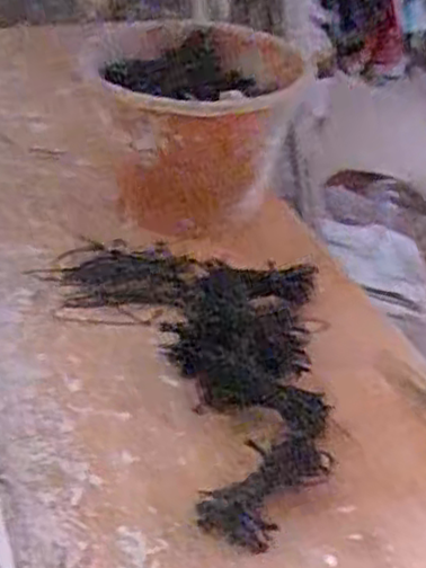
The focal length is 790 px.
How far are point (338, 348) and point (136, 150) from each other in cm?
33.3

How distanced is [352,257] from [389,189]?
13.43 inches

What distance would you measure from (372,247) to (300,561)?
1.675 m

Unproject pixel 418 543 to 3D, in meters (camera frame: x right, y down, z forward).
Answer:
(0.174, 0.220, 0.655)

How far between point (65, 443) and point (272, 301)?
0.279 metres

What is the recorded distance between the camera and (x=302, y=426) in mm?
720

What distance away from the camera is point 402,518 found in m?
0.670

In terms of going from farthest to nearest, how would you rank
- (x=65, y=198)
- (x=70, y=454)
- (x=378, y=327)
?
(x=65, y=198) > (x=378, y=327) > (x=70, y=454)

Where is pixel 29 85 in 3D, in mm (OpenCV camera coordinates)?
(-277, -299, 1221)

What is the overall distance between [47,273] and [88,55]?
0.365 m

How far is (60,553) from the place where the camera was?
0.610 meters

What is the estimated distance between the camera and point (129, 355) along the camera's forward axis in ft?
2.645

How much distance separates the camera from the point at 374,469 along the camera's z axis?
27.87 inches

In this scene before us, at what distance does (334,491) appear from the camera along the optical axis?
0.678 m

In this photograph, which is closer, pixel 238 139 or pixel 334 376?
pixel 334 376

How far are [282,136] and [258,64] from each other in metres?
0.186

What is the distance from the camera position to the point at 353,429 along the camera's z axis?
2.434ft

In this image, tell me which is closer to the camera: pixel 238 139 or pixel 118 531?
pixel 118 531

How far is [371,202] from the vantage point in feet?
7.477

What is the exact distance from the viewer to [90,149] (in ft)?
3.512

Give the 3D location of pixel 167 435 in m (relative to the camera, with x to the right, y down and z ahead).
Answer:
(-0.042, 0.141, 0.725)

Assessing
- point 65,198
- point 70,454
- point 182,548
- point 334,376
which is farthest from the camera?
point 65,198
